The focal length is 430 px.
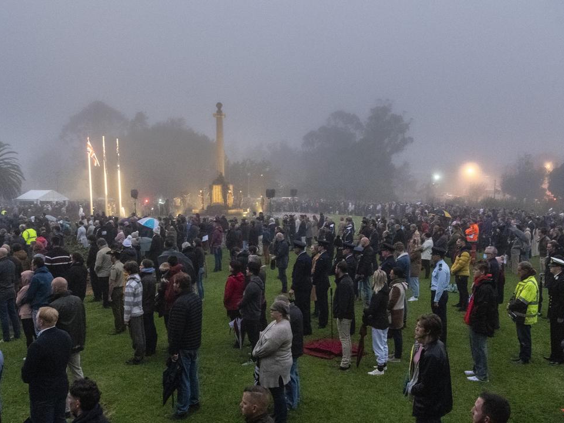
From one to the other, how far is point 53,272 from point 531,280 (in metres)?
9.45

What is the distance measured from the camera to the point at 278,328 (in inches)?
208

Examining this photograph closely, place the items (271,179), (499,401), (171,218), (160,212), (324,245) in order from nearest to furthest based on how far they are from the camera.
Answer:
(499,401) → (324,245) → (171,218) → (160,212) → (271,179)

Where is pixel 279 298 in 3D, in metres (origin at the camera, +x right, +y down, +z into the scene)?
(-0.03, 1.12, 5.60)

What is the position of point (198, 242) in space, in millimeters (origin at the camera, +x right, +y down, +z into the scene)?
(-2376, 882, 12407)

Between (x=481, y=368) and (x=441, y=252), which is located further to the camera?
(x=441, y=252)

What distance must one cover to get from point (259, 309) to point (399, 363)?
9.36ft

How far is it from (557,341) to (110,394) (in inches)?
312

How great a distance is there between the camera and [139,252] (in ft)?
47.1

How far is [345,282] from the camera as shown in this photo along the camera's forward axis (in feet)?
24.6

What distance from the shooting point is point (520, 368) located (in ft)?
25.8

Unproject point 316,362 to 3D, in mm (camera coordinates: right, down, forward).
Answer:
(654, 2823, 8142)

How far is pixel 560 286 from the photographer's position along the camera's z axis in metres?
7.67

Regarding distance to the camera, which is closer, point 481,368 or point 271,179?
point 481,368

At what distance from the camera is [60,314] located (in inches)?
236

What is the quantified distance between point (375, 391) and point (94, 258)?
8.94m

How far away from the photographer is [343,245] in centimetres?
996

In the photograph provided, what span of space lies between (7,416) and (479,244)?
21.0 m

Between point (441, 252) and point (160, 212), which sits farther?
point (160, 212)

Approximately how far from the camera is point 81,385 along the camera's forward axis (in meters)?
3.49

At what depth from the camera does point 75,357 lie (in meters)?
6.26

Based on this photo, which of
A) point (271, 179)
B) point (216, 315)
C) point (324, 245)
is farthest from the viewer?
point (271, 179)

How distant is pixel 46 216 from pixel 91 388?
23.4 metres
